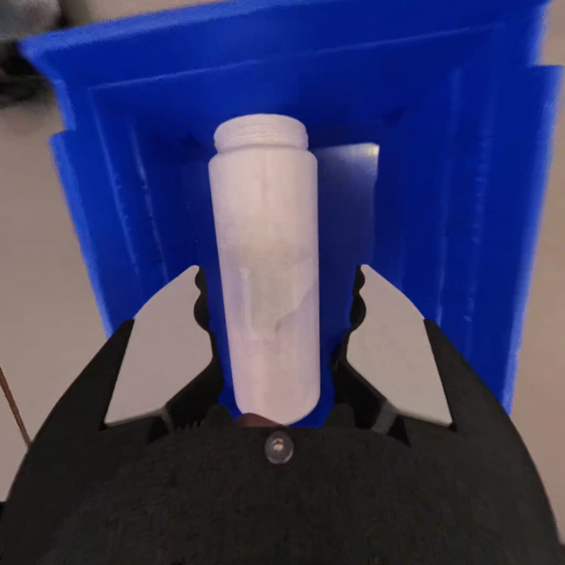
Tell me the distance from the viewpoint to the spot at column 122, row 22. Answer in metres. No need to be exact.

0.09 metres

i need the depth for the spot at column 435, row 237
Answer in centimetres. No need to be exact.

16 centimetres

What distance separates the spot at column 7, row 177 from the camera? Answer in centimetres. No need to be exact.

21 centimetres

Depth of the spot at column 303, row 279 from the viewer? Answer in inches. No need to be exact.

6 inches

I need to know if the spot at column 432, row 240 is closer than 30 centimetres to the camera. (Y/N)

Y

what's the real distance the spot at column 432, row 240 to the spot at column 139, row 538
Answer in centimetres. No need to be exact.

19 centimetres

